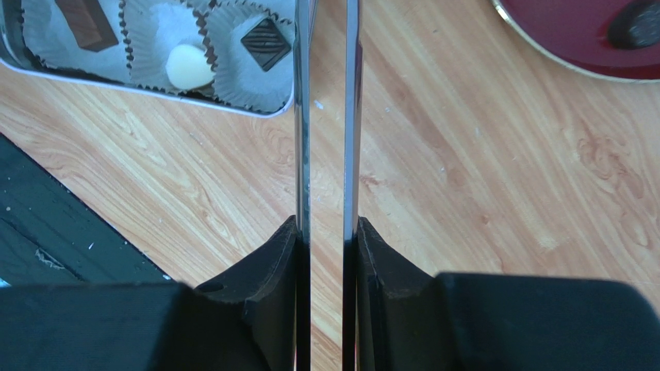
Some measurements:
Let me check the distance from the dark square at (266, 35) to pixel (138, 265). 23.8 centimeters
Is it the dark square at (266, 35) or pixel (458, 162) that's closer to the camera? The dark square at (266, 35)
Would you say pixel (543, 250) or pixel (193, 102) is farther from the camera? Pixel (543, 250)
